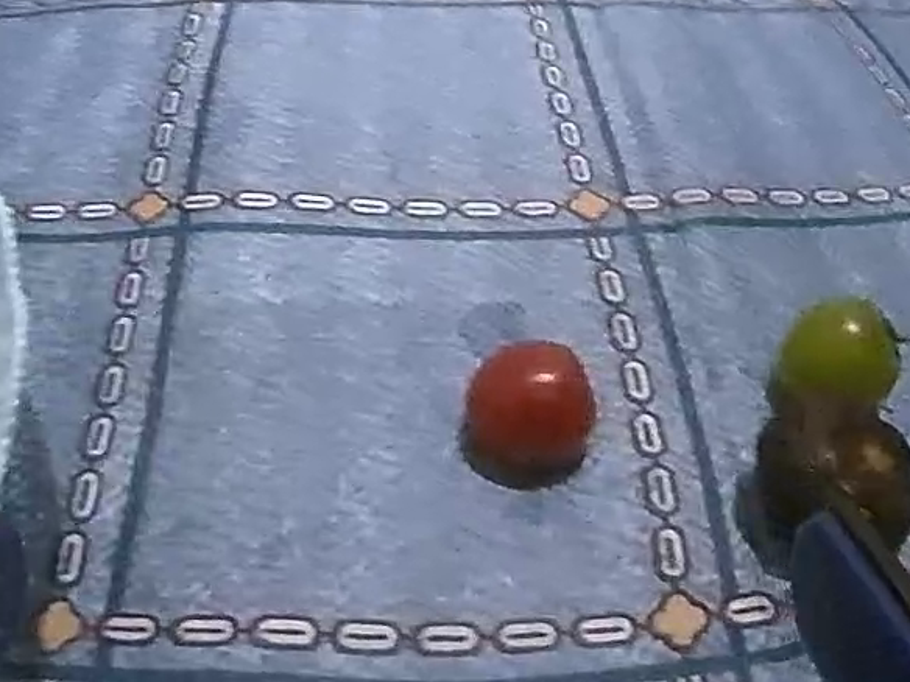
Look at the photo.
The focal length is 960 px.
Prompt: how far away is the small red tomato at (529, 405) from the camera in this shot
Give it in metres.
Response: The camera is 0.199 metres from the small red tomato at (529, 405).

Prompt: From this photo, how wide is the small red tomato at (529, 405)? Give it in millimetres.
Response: I'd estimate 27 millimetres.

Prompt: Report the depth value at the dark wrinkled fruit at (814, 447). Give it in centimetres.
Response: Somewhere near 18.1 centimetres.

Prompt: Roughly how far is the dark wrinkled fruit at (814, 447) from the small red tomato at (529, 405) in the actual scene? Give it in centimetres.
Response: Approximately 6.1 centimetres.

